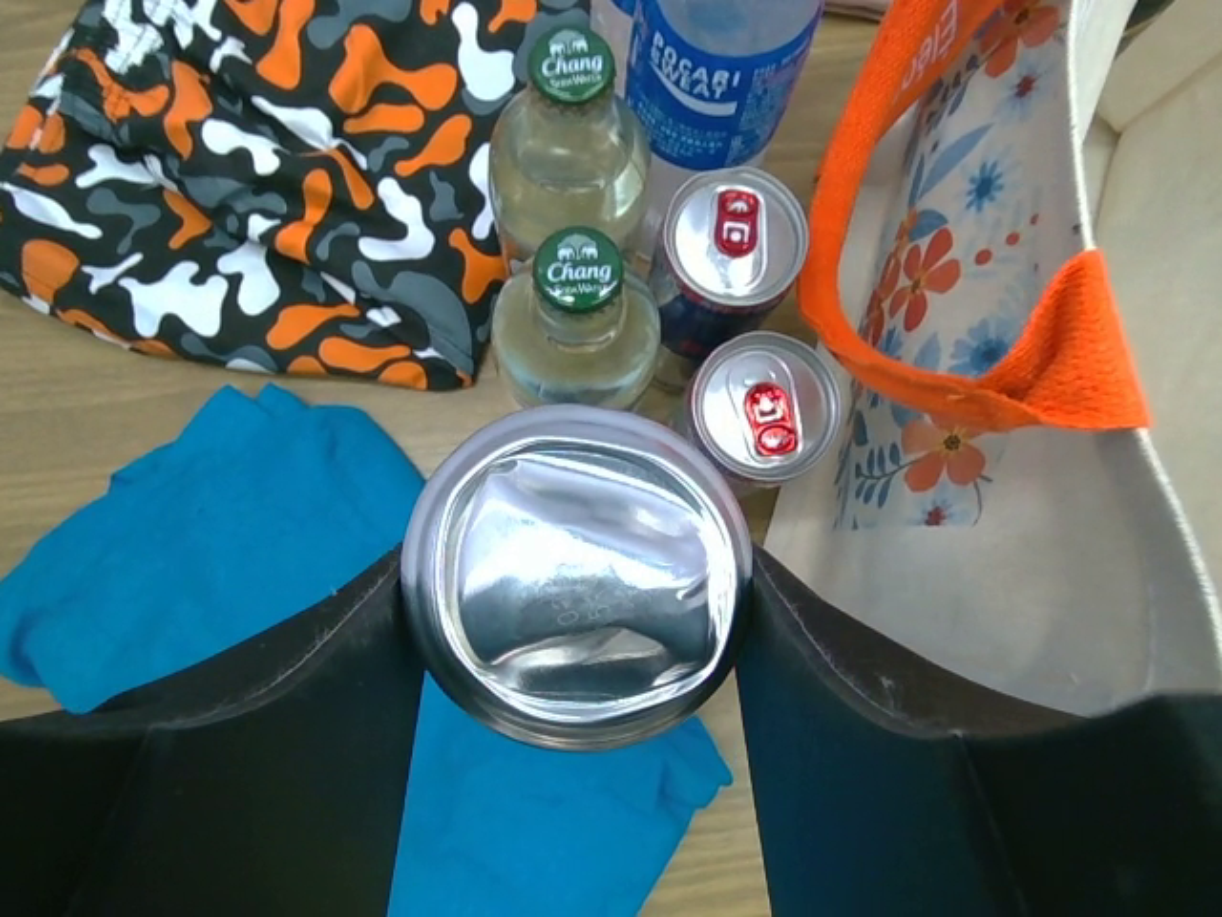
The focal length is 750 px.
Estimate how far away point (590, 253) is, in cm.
22.1
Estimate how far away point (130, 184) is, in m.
0.38
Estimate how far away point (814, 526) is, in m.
0.37
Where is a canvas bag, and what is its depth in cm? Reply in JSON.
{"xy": [1012, 574], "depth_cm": 21.3}
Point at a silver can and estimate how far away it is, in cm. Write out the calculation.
Pixel: (573, 535)
Edges: (534, 745), (612, 410)
Size in pixels = sqrt((612 - 534)^2 + (745 - 410)^2) = 344 px
Actual size ≈ 5.6 cm
Distance = focal length * actual size / size in pixels = 750 * 5.6 / 344 = 12.2 cm
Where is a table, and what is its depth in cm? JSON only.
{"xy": [77, 392], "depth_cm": 37.0}
